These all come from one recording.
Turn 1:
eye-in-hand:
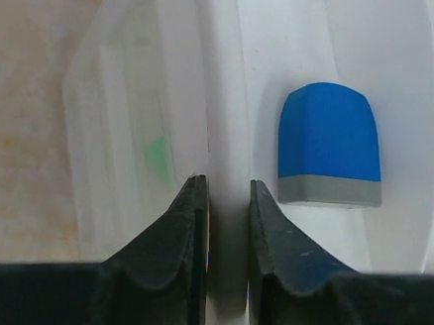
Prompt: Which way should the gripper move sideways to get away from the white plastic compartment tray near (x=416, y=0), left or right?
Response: Left.

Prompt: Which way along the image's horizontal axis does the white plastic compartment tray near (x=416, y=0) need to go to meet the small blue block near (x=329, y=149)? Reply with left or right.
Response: Left.

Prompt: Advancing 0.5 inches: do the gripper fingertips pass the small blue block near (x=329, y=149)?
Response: No.

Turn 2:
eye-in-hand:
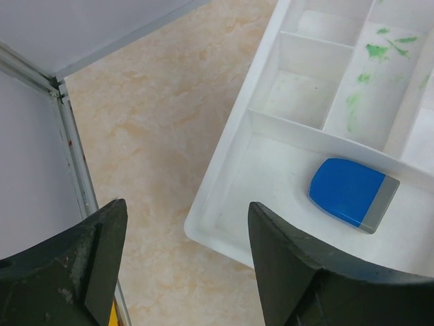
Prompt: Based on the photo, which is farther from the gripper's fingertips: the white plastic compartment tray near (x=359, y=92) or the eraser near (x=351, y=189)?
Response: The white plastic compartment tray.

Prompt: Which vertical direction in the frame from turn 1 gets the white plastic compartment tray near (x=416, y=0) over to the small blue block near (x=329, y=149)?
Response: Down.

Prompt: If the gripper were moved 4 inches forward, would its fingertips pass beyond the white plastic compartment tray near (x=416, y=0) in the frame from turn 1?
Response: Yes.

